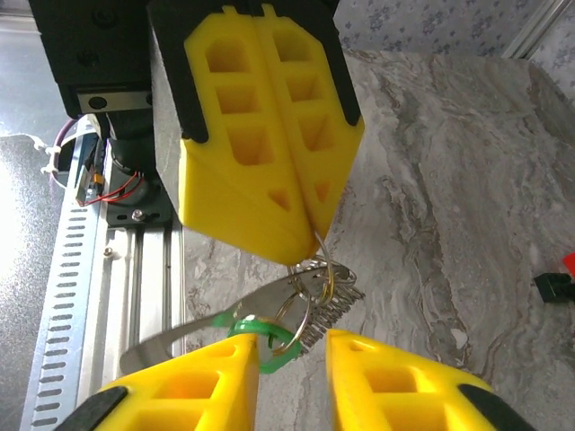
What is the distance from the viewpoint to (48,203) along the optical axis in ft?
1.281

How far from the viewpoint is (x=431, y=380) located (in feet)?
0.215

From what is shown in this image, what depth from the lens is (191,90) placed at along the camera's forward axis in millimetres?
80

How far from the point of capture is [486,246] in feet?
1.498

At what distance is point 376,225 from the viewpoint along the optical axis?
0.446m

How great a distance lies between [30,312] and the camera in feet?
1.082

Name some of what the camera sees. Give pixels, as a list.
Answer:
- keyring (310,285)
- bright green tag (267,343)

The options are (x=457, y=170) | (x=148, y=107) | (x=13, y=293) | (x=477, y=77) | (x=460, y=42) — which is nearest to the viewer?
(x=148, y=107)

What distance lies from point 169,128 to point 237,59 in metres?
0.025

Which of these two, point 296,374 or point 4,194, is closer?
point 296,374

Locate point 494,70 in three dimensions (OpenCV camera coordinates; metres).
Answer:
(0.410, -0.290, 0.693)

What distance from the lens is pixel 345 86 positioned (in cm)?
9.7

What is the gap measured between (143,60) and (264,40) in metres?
0.046

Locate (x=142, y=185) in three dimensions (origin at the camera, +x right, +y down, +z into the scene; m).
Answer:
(-0.171, -0.036, 0.408)

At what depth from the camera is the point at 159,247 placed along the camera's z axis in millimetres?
386

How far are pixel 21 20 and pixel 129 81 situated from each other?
0.609 metres

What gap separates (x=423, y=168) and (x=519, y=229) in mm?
154

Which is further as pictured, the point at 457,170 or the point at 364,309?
the point at 457,170
